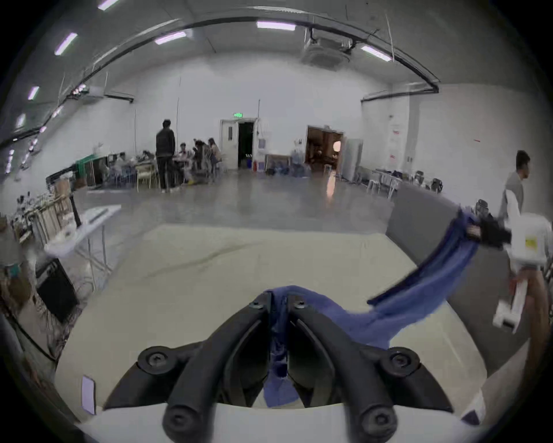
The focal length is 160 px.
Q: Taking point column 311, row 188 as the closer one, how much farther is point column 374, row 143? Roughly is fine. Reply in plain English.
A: That's about 1.4m.
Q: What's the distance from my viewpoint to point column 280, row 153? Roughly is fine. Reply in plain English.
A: 6.2m from the camera.
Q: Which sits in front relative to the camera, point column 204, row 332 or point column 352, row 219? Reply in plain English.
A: That's point column 204, row 332.
